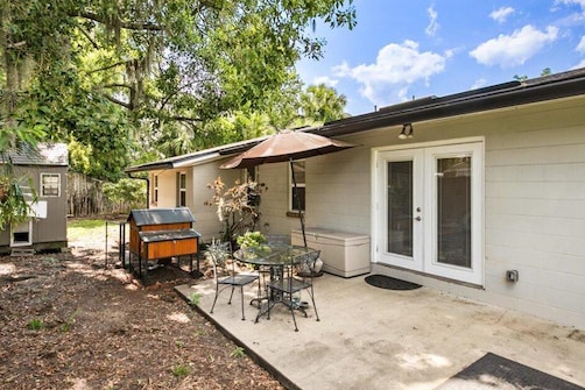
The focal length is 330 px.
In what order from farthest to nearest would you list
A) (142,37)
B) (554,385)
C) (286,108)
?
(286,108) → (142,37) → (554,385)

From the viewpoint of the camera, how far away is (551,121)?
375cm

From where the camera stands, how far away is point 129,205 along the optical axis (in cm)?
1584

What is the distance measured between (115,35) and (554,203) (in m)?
7.44

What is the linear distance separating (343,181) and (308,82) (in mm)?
14117

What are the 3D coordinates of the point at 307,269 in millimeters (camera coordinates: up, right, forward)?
(-1223, 235, 5572)

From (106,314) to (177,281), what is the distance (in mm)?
1487

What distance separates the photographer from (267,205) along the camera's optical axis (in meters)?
8.72

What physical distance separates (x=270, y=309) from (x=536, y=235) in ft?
10.6

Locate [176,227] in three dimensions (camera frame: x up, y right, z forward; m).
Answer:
(-0.59, -2.15, 6.17)

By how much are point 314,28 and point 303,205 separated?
12.6 ft

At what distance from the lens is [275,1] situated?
15.8ft

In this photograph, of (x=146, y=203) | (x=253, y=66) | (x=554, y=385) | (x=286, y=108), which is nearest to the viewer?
(x=554, y=385)

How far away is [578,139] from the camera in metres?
3.57

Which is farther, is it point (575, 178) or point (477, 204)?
point (477, 204)

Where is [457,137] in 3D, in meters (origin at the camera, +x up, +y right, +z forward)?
(0.79, 2.25, 4.58)

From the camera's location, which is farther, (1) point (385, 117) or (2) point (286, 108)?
(2) point (286, 108)

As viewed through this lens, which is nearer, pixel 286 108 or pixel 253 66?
pixel 253 66

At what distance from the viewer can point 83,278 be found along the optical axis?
6172 millimetres

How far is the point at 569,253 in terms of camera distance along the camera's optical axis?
145 inches

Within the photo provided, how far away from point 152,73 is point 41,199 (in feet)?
13.8

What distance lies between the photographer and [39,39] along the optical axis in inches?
177

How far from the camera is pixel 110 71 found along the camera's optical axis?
9.51 m
